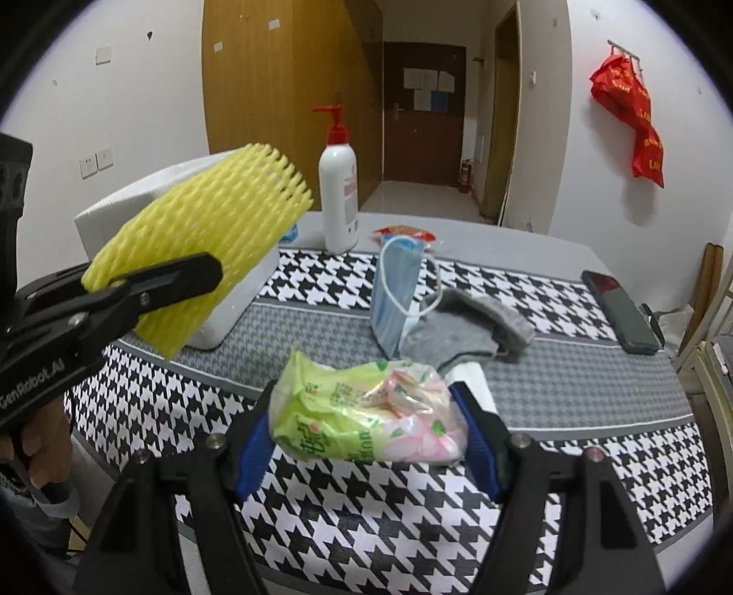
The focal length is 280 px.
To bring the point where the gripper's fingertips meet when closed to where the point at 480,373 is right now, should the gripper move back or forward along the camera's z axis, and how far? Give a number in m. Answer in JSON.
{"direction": "forward", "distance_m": 0.058}

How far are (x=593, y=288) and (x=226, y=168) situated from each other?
0.435m

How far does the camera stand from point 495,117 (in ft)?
6.314

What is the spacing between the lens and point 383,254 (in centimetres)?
20.4

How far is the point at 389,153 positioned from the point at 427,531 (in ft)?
12.964

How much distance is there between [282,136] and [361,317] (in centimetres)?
135.2

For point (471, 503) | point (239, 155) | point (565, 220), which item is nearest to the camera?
point (239, 155)

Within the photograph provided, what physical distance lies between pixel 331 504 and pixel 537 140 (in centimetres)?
174.7

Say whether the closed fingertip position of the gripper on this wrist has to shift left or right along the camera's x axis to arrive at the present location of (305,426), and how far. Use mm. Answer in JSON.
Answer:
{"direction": "left", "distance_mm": 21}

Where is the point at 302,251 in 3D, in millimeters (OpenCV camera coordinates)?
(-93, -86, 391)

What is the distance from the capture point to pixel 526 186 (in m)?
1.368

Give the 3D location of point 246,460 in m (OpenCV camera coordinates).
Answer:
(-0.036, 0.044, 0.070)

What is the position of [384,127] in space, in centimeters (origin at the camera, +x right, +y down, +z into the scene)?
(22.6, -242.9, 312.9)

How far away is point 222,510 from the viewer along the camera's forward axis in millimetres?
48

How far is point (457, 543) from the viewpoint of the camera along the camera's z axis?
0.118 metres

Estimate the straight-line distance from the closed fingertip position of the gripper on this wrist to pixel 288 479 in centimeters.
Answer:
9.4

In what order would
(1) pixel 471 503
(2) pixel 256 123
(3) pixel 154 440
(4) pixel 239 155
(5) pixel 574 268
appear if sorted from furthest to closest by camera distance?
(2) pixel 256 123
(5) pixel 574 268
(3) pixel 154 440
(1) pixel 471 503
(4) pixel 239 155

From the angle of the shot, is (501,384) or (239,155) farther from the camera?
(501,384)

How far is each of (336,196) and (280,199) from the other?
21.8 centimetres

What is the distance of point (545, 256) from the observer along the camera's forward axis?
0.385 metres

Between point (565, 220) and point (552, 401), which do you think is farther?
point (565, 220)

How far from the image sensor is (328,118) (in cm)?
150.7

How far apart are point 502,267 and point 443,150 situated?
3.577 m

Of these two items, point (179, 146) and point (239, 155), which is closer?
point (239, 155)

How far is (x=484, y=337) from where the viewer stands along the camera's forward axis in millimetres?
208

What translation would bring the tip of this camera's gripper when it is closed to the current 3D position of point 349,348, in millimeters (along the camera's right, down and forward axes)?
(-16, -4, 119)

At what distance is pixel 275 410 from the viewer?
0.296 ft
